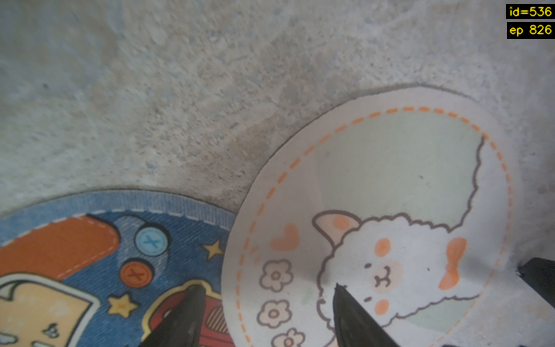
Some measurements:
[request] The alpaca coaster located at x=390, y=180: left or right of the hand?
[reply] right
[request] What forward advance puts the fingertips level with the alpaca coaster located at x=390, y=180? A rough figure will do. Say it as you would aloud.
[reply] two centimetres
